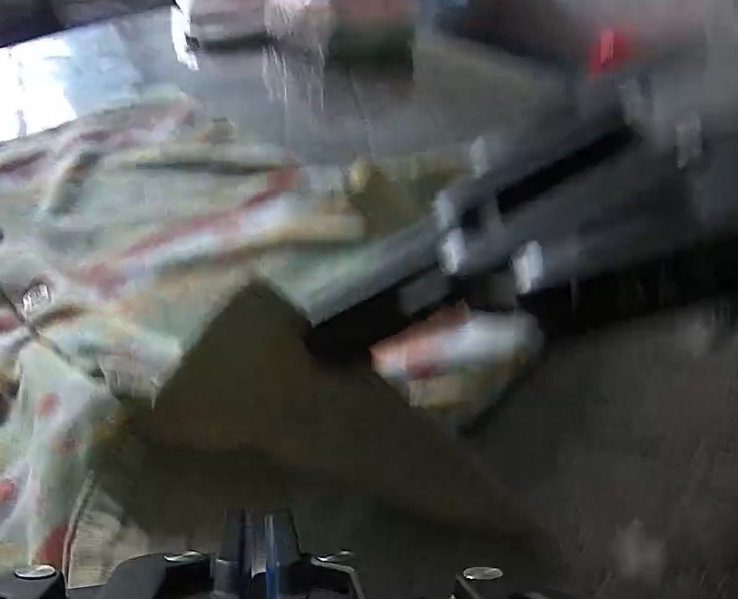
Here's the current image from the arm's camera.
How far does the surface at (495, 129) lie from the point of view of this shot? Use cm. about 49.2 cm
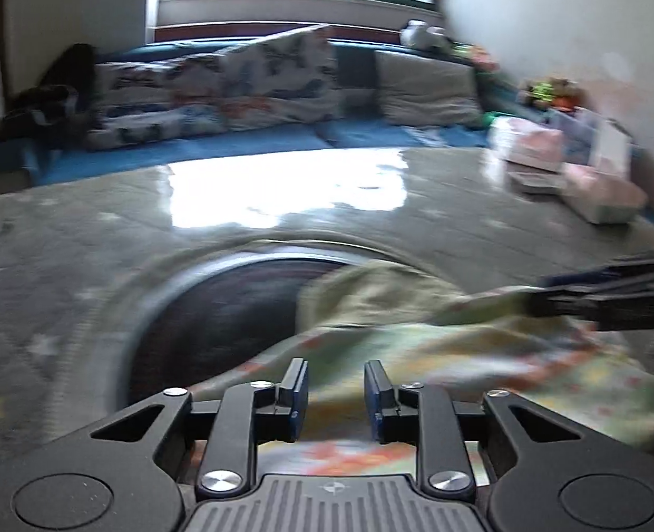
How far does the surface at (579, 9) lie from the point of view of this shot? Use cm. about 146.8 cm
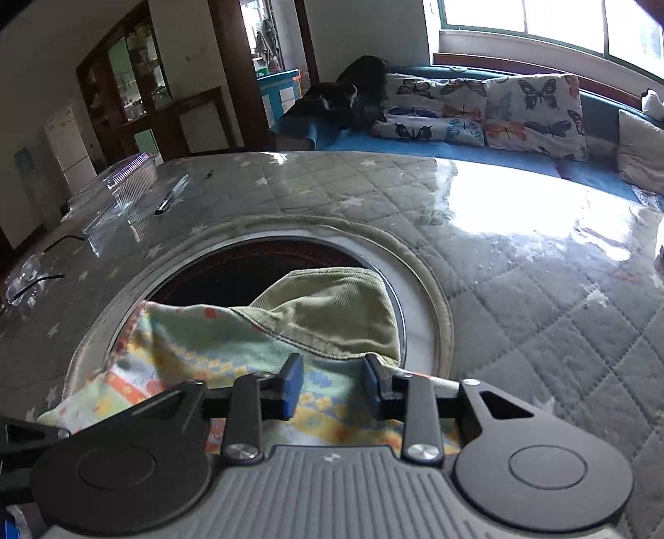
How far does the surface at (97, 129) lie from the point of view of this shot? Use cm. about 303.2 cm
